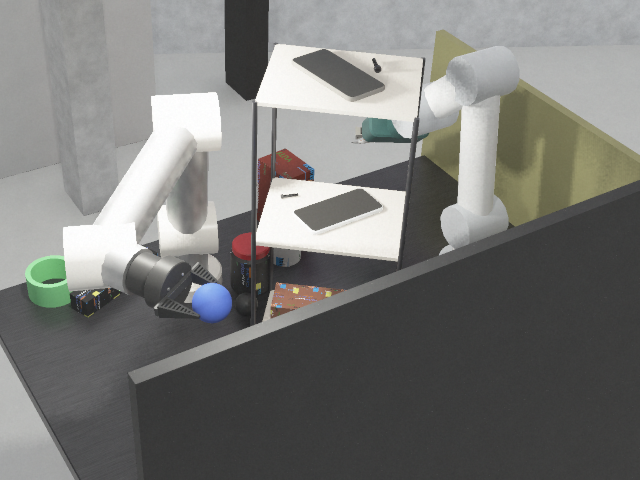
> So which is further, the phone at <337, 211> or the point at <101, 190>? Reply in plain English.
I'd go with the point at <101, 190>.
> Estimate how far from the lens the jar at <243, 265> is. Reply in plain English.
It's 1.89 m away.
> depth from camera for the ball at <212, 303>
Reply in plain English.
Maybe 1.42 m.
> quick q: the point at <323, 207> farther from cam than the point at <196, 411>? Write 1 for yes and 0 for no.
1
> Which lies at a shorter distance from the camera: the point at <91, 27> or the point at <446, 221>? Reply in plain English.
The point at <446, 221> is nearer.
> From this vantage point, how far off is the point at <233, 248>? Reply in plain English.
Looks like 1.89 m.
